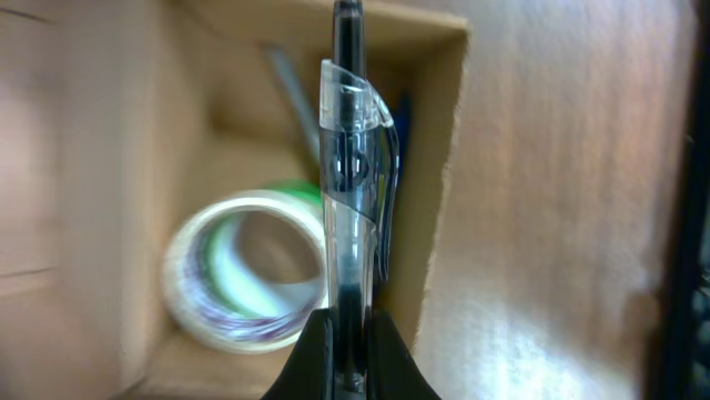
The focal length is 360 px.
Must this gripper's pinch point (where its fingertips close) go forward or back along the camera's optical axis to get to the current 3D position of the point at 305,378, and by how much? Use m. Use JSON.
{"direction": "back", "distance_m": 0.035}

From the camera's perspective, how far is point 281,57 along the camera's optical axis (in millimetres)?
244

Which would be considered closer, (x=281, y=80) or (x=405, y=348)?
(x=405, y=348)

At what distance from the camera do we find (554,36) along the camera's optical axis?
0.848ft

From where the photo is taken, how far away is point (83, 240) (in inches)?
10.12

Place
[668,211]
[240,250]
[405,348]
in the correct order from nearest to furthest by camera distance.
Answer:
[405,348] < [240,250] < [668,211]

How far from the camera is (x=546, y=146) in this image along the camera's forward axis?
0.275m

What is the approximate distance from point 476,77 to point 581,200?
132 millimetres

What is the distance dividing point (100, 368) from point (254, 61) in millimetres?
262

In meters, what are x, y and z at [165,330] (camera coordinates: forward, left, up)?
(0.278, 0.148, -0.101)

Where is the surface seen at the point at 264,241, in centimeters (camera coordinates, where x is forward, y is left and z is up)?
(26.8, 6.8, -3.0)

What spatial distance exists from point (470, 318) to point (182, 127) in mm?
267

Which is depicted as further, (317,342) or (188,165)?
(188,165)

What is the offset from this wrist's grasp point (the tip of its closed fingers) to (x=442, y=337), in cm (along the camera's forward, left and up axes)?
(20.5, -7.3, -8.0)

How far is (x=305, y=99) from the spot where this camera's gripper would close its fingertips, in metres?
0.191

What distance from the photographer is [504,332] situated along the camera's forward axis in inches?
12.01

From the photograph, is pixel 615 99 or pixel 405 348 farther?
pixel 615 99

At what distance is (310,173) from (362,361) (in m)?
0.189

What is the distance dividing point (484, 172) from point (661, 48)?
0.161m

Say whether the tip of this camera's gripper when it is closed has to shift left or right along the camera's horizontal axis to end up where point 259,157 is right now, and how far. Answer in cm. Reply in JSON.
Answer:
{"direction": "left", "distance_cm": 6.8}

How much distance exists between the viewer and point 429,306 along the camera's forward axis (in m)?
0.294

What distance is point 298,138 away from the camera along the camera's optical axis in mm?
257

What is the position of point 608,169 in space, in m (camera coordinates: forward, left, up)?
(0.284, -0.201, 0.025)

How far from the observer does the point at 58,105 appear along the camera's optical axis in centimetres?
23.7

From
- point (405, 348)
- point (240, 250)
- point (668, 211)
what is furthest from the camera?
point (668, 211)

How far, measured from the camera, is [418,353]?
11.88 inches

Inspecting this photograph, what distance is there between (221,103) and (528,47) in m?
0.222
